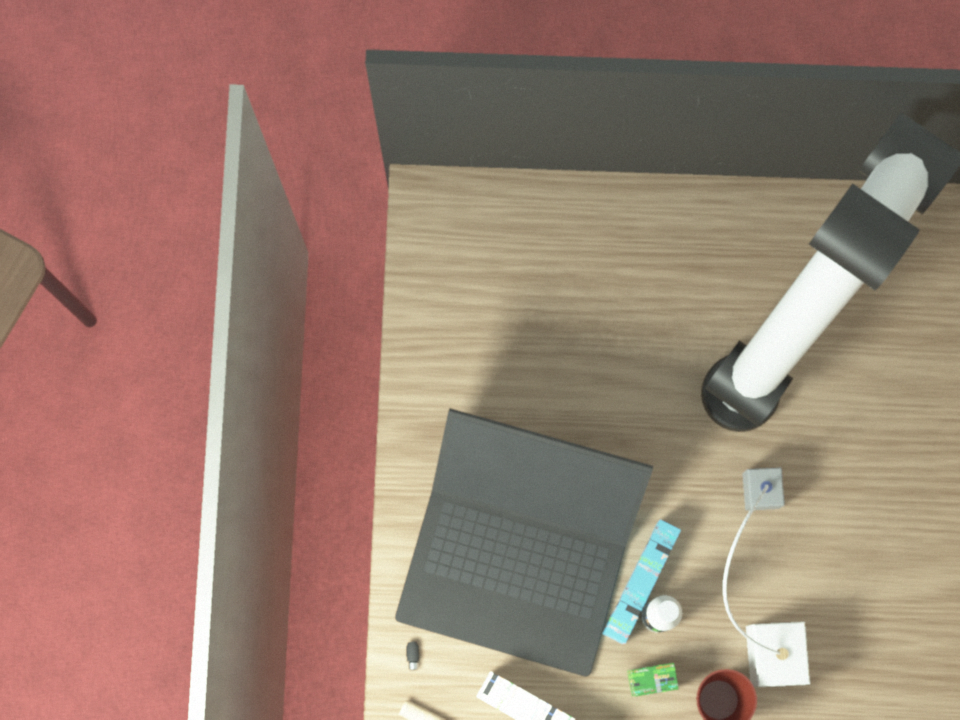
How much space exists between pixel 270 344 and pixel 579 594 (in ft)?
2.251

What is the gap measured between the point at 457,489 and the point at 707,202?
61.2cm

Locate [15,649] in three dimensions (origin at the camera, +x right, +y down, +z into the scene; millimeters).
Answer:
(-886, 552, 3412)

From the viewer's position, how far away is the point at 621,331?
282.2 centimetres

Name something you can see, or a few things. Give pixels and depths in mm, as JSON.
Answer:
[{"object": "plug", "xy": [412, 656], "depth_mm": 2709}, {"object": "box", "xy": [641, 581], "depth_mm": 2703}]

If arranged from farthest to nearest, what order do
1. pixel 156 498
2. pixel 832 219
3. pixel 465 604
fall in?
1. pixel 156 498
2. pixel 465 604
3. pixel 832 219

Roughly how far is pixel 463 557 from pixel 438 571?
1.73 inches

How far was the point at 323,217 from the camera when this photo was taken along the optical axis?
3.569m

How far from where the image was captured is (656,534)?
271.7cm

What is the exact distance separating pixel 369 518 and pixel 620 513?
0.877m

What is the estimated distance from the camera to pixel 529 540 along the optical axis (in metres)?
2.749

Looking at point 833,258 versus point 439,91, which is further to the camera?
point 439,91

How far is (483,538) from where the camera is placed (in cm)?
275.0

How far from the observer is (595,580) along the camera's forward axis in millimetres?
2737

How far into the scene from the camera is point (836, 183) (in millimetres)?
2867

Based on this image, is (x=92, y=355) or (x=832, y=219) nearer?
(x=832, y=219)

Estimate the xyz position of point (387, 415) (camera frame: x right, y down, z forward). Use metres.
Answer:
(-0.145, 0.087, 2.798)

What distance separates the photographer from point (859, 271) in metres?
2.170
